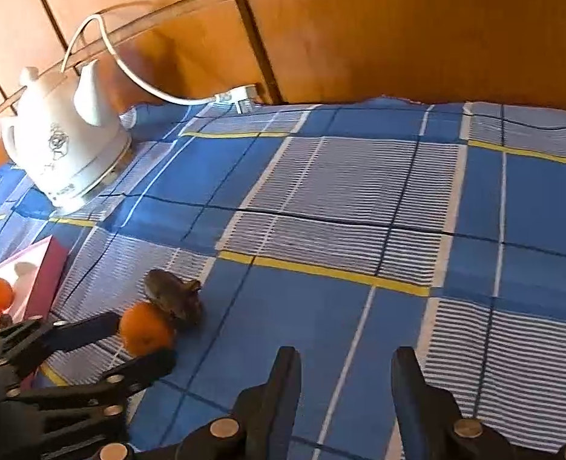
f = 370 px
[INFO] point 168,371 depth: 217 millimetres
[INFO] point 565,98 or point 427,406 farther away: Point 565,98
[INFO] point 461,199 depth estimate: 254 millimetres
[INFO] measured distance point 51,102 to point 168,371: 365 millimetres
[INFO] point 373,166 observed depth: 307 millimetres
